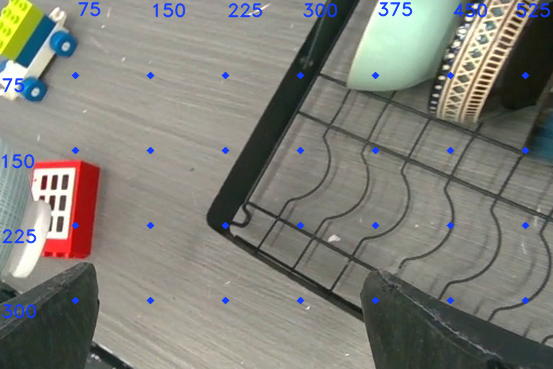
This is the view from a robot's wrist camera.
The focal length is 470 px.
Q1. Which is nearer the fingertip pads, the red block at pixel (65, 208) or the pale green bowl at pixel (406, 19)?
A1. pale green bowl

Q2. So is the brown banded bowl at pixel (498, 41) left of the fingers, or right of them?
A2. right

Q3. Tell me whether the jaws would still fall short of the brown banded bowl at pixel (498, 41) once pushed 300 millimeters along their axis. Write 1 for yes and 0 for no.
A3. 0

